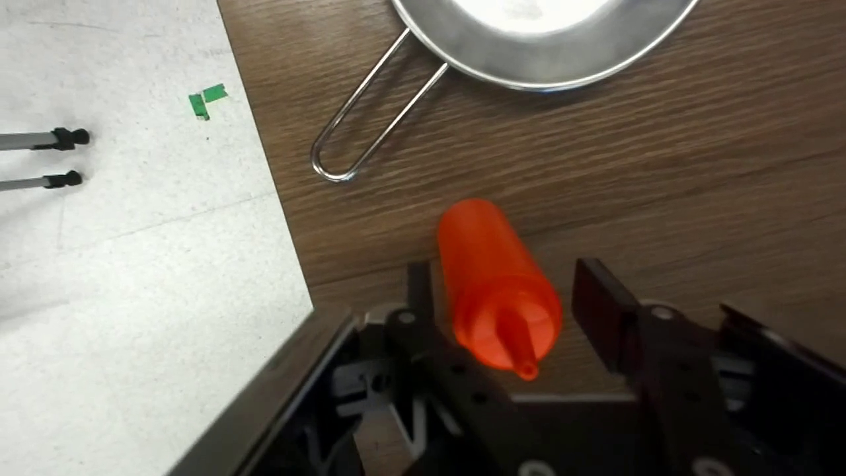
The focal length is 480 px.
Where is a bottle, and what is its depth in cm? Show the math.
Position in the image: (486, 251)
Endpoints: (451, 320), (536, 262)
Size in pixels = √((536 - 451)² + (320 - 262)²) = 103 px
Physical size ≈ 3.5 cm
Distance = focal length × physical size / size in pixels = 480 × 3.5 / 103 = 16.3 cm
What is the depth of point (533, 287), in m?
0.148
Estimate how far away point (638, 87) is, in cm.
21.6
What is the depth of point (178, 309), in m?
0.995
